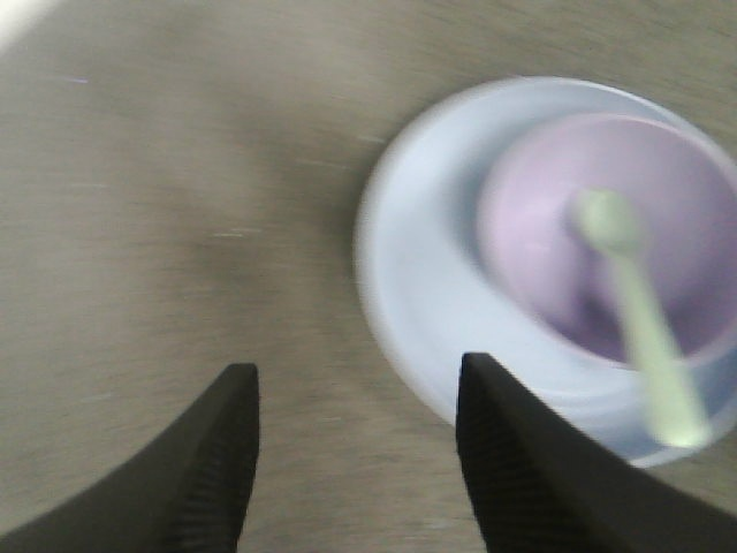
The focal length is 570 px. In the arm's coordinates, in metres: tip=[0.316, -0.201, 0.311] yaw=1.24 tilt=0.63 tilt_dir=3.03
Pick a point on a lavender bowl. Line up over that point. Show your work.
Lavender bowl: pixel (676, 177)
Going straight down, the gripper lands at: (405, 389)
Offset right in the image: about 0.156 m
Offset up in the image: about 0.118 m
Image right, in the arm's axes = (cos(yaw), sin(yaw)) = (cos(1.24), sin(1.24)) = (0.325, 0.946)
Image up, in the arm's axes = (-sin(yaw), cos(yaw)) = (-0.946, 0.325)
Move = offset right * image right + offset up * image up = 0.156 * (0.325, 0.946) + 0.118 * (-0.946, 0.325) = (-0.061, 0.186) m
Goal = tip + move = (0.316, -0.201) + (-0.061, 0.186) = (0.255, -0.015) m
Distance to move = sqrt((-0.061)^2 + 0.186^2) = 0.196 m
Lined up already (within 0.02 m)? 0.196 >= 0.02, so no
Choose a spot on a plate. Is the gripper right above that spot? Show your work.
Plate: pixel (433, 308)
Going straight down, the gripper lands at: (405, 389)
Offset right in the image: about 0.018 m
Offset up in the image: about 0.046 m
Image right, in the arm's axes = (cos(yaw), sin(yaw)) = (cos(1.24), sin(1.24)) = (0.325, 0.946)
Image up, in the arm's axes = (-sin(yaw), cos(yaw)) = (-0.946, 0.325)
Move = offset right * image right + offset up * image up = 0.018 * (0.325, 0.946) + 0.046 * (-0.946, 0.325) = (-0.038, 0.032) m
Goal = tip + move = (0.316, -0.201) + (-0.038, 0.032) = (0.278, -0.169) m
Distance to move = sqrt((-0.038)^2 + 0.032^2) = 0.050 m
Lined up (within 0.02 m)? 0.050 >= 0.02, so no
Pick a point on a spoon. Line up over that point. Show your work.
Spoon: pixel (605, 218)
Going straight down, the gripper lands at: (405, 389)
Offset right in the image: about 0.119 m
Offset up in the image: about 0.098 m
Image right, in the arm's axes = (cos(yaw), sin(yaw)) = (cos(1.24), sin(1.24)) = (0.325, 0.946)
Image up, in the arm's axes = (-sin(yaw), cos(yaw)) = (-0.946, 0.325)
Move = offset right * image right + offset up * image up = 0.119 * (0.325, 0.946) + 0.098 * (-0.946, 0.325) = (-0.054, 0.144) m
Goal = tip + move = (0.316, -0.201) + (-0.054, 0.144) = (0.262, -0.057) m
Distance to move = sqrt((-0.054)^2 + 0.144^2) = 0.154 m
Lined up already (within 0.02 m)? 0.154 >= 0.02, so no
